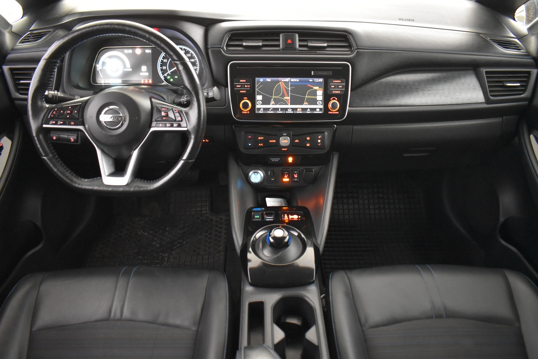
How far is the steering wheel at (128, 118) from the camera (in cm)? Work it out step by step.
Edge pixels: (28, 106), (205, 106)
Real span ~ 38.1 cm
Span in the image = 205 - 28 = 177 px
Focal length ~ 400 px
Depth = focal length * real span / span in the image = 400 * 38.1 / 177 = 86.1 cm
